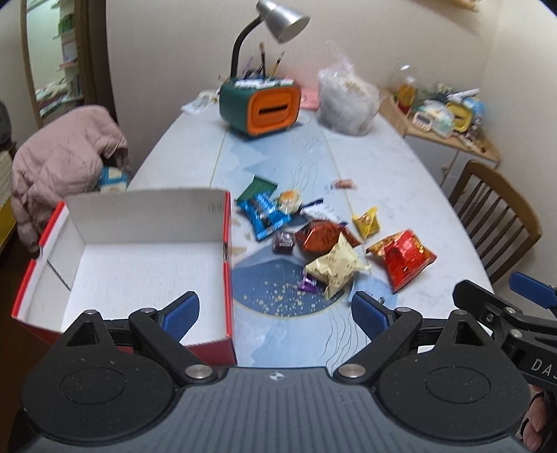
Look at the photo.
Please tell me whether the point at column 465, row 78 or the point at column 134, row 254 is farther from the camera. Reply in plain English.
That would be the point at column 465, row 78.
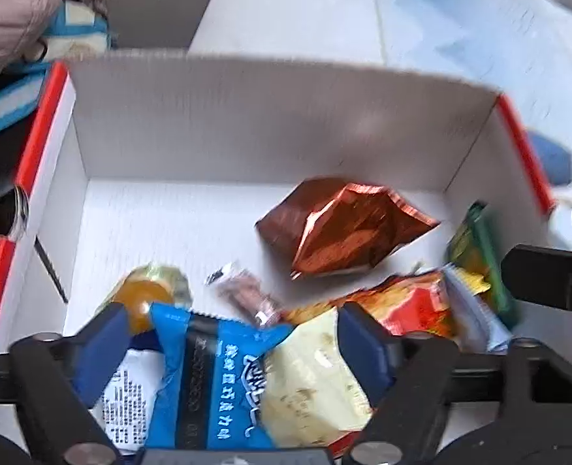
Please tell me whether the point at column 249, row 22 or the point at column 519, row 231 is farther from the camera. Reply in plain English.
That would be the point at column 249, row 22.
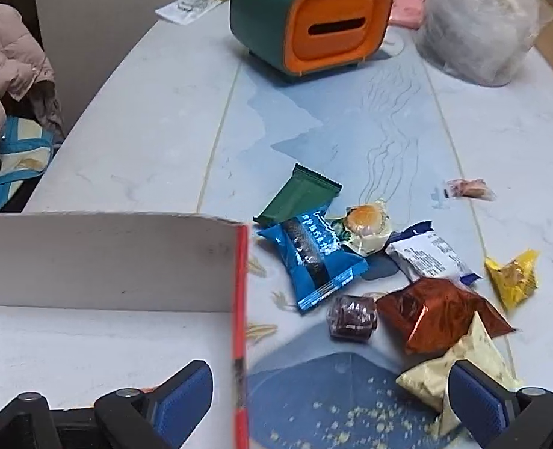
Please tell me whether the point at column 418, row 260 or the point at column 204, row 172 is farther from the camera. Reply in plain English.
That would be the point at column 204, row 172.
